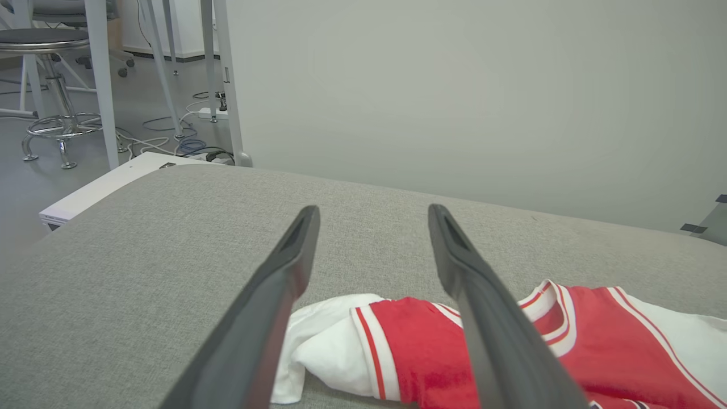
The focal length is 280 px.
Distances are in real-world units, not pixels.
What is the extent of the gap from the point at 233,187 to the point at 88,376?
0.261m

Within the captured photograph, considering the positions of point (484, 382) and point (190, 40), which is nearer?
point (484, 382)

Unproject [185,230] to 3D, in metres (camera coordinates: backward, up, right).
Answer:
(-0.320, -0.042, -0.207)

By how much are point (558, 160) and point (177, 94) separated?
2.212 meters

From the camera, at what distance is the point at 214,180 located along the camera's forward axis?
42.4cm

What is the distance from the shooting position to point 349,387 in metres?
0.187

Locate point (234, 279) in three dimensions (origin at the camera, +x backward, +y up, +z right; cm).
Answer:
(-26.8, -8.3, -12.5)

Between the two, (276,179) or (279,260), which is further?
(276,179)

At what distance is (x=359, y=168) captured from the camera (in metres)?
0.719

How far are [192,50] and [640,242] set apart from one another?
11.123 ft

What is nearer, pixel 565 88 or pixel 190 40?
pixel 565 88

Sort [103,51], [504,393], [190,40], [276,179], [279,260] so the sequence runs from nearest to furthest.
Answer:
1. [504,393]
2. [279,260]
3. [276,179]
4. [103,51]
5. [190,40]

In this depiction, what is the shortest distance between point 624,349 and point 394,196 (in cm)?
30.8

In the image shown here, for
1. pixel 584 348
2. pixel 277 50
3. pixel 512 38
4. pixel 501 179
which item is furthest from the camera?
pixel 501 179

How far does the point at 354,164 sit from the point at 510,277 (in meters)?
0.479

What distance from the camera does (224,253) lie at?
11.58 inches

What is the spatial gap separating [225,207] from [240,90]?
41.5cm

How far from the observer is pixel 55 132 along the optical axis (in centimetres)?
104.4

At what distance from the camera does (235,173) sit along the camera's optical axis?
1.476 ft

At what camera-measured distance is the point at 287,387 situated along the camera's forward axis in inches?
7.75

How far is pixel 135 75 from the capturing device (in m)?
2.090

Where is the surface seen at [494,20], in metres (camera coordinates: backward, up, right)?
(-0.499, 0.320, 0.241)

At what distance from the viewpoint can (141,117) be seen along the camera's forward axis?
1.483 meters
